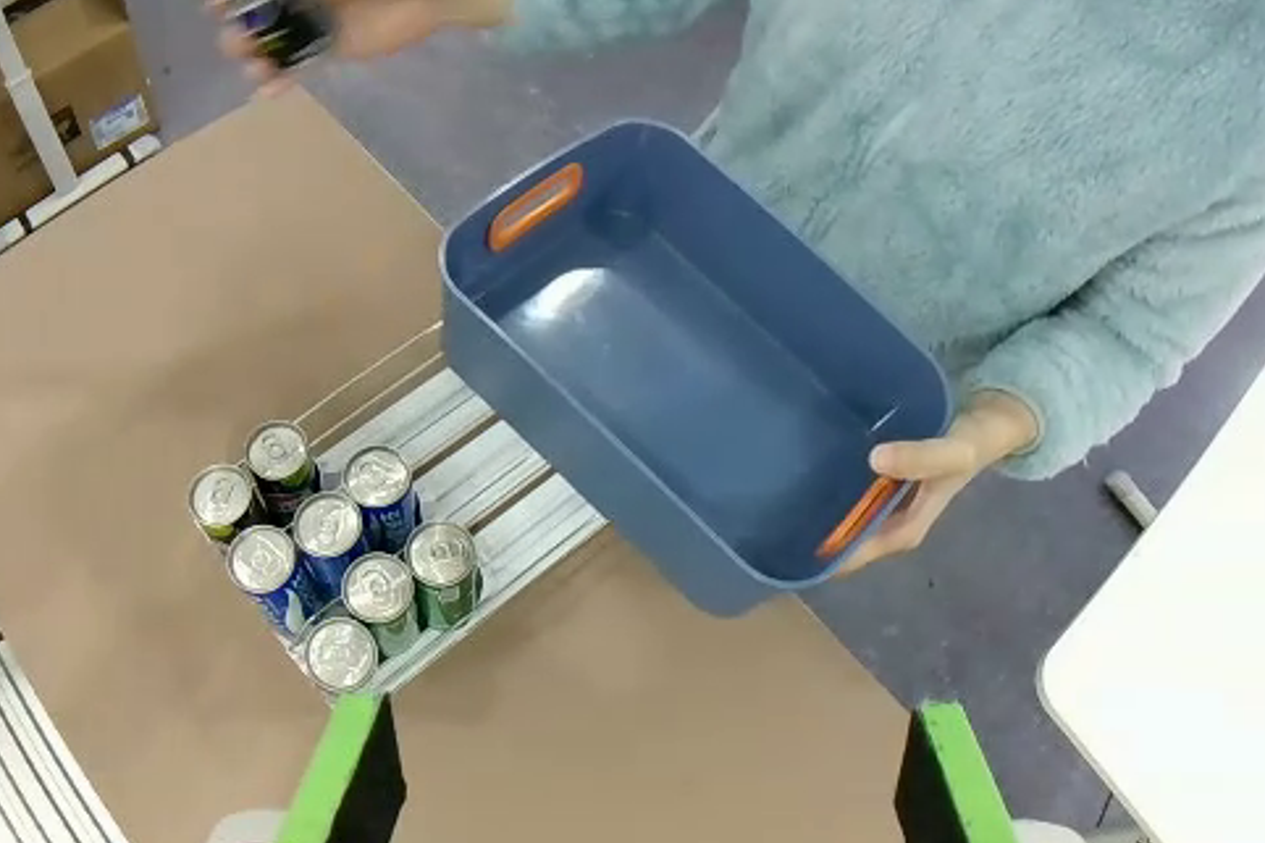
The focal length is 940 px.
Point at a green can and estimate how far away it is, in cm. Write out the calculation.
Location: (444, 568)
Edge pixels: (414, 581), (478, 566)
Size in the image = √((478 − 414)² + (581 − 566)²) = 66 px
Physical size ≈ 4.8 cm
Distance = focal length × physical size / size in the image = 940 × 4.8 / 66 = 68.4 cm
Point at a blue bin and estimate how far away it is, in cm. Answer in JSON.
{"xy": [654, 332], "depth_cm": 68.9}
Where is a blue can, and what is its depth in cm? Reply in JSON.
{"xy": [376, 476], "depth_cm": 68.7}
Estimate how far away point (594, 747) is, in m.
0.764
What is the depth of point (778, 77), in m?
0.728
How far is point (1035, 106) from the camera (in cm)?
57.5
